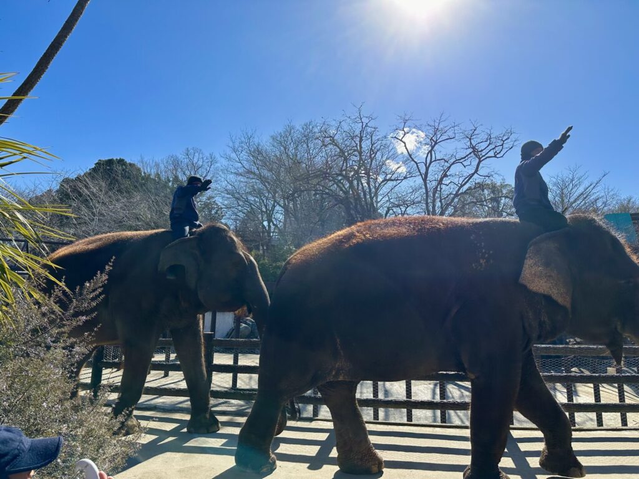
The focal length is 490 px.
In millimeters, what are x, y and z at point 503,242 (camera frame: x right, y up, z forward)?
(1472, -22, 3896)

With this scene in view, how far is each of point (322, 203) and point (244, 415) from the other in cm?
1880

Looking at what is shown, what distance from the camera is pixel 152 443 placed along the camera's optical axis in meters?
5.15

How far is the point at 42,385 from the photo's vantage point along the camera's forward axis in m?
2.80

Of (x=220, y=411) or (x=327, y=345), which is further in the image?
(x=220, y=411)

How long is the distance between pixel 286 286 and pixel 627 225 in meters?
14.0

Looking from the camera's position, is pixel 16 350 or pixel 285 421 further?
pixel 285 421

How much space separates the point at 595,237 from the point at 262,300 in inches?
130

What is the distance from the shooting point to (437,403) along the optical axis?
19.3 ft

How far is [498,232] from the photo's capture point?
3.96 m

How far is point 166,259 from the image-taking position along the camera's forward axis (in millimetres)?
5586

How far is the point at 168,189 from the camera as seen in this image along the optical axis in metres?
30.0

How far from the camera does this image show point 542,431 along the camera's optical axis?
4.18 meters

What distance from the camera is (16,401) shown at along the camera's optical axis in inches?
105

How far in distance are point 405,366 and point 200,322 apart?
3.34m

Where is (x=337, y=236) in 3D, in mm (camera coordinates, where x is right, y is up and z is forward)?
(152, 24, 4156)

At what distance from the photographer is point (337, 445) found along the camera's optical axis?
432 centimetres

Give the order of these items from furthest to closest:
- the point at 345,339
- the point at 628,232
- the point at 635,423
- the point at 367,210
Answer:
the point at 367,210, the point at 628,232, the point at 635,423, the point at 345,339

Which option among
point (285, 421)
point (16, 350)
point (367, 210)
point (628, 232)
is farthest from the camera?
point (367, 210)

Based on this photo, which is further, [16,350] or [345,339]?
[345,339]

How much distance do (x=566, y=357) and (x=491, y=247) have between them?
7.42 meters

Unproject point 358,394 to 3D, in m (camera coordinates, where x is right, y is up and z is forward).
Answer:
(0.87, -3.48, 10.91)

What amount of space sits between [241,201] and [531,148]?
27637 mm
